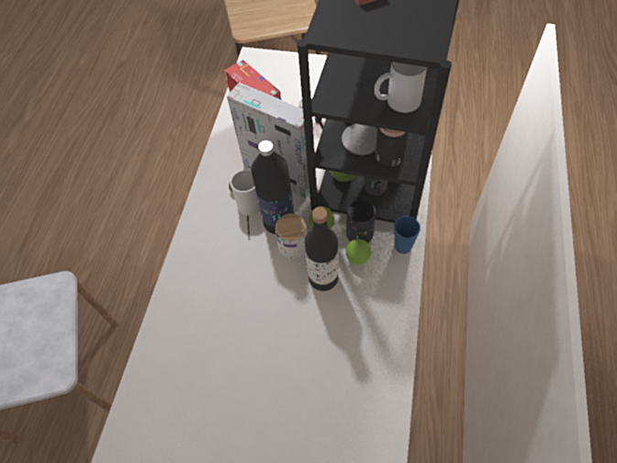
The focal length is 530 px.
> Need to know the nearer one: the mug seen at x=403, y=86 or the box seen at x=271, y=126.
The mug
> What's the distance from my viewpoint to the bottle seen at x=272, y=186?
1.25 m
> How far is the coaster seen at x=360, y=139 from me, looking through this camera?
1.34 m
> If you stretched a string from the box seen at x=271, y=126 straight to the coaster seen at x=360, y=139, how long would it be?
0.22 m
